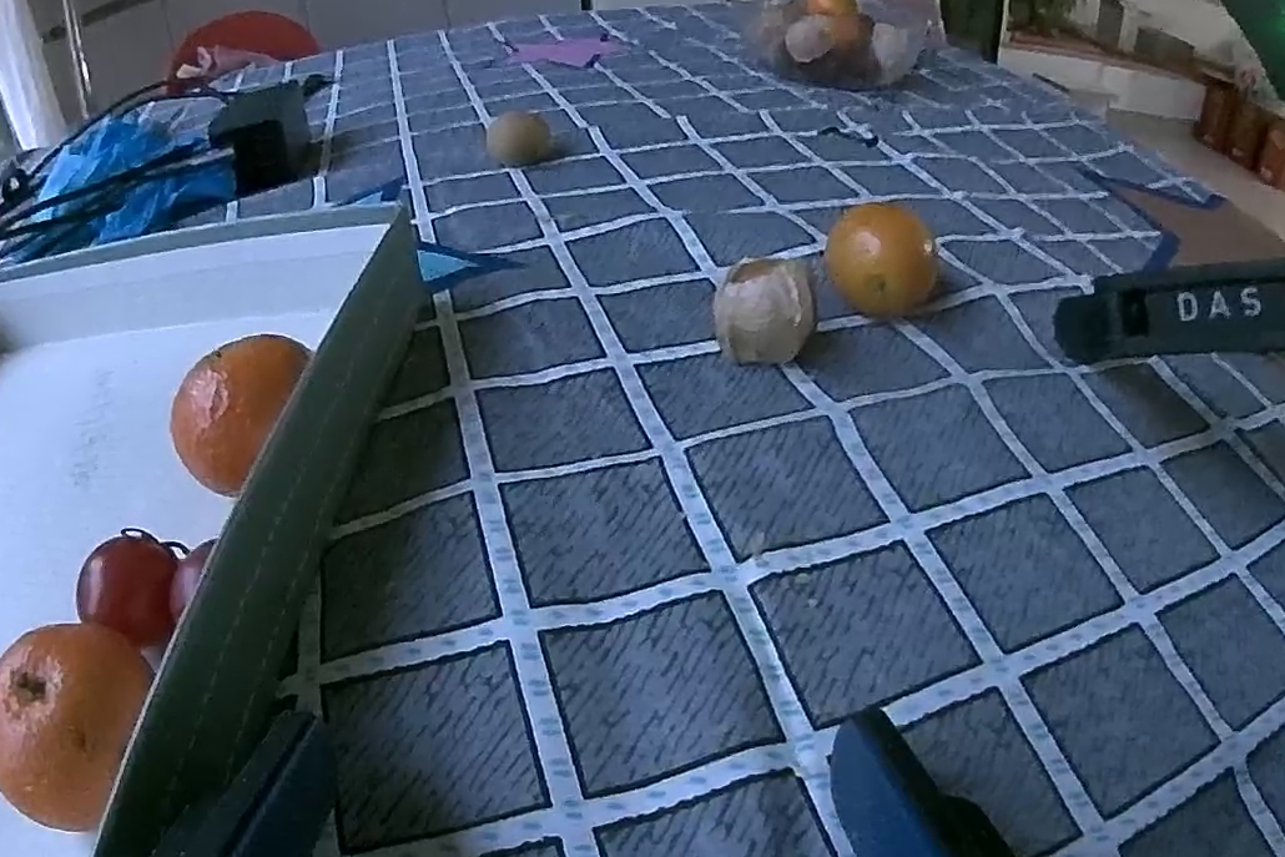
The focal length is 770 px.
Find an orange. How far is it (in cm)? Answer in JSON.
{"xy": [878, 258], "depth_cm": 19.5}
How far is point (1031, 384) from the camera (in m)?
0.186
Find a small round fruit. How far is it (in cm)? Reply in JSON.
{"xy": [520, 136], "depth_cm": 29.6}
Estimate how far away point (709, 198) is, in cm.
27.1
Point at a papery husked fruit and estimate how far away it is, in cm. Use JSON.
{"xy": [764, 311], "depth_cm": 18.5}
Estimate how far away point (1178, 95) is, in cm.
198.9
